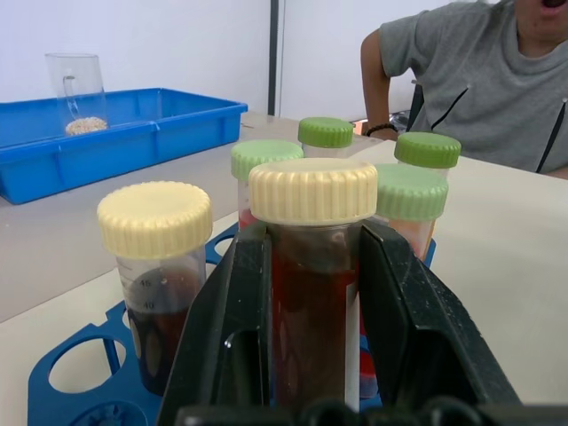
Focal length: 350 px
Straight-line distance, the surface at <319, 386> to the surface at <430, 198>: 7.9 cm.
Looking through the camera, the surface at <168, 148> is about 45.5 cm away.
By my estimate, the surface at <390, 230> is 8.5 cm from the camera.
The scene depth at the surface at <385, 82> is 86.9 cm.
The scene depth at the surface at <456, 331> is 6.0 cm.
The depth of the surface at <319, 386> is 9.5 cm.
